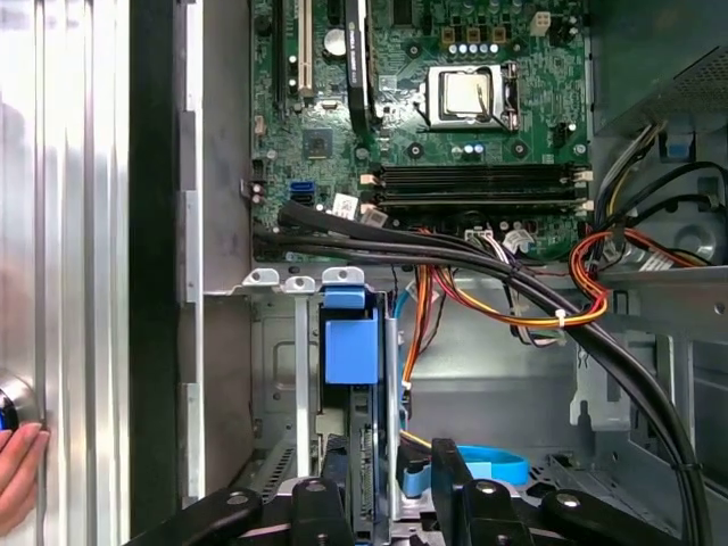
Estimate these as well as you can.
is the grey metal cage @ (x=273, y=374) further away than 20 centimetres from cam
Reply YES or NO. YES
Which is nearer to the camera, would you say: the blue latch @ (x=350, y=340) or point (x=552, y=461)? The blue latch @ (x=350, y=340)
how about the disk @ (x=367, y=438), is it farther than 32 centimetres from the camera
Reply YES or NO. NO
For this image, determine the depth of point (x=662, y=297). 24.3 centimetres
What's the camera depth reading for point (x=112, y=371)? 34.8 centimetres
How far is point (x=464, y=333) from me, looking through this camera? 33.7 centimetres
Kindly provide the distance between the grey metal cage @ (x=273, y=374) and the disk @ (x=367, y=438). 16.4 centimetres
